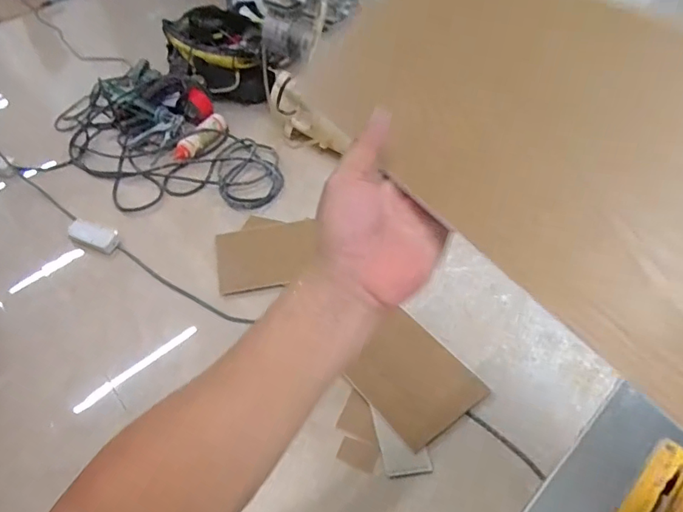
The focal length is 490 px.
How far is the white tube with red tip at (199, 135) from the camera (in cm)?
143.3
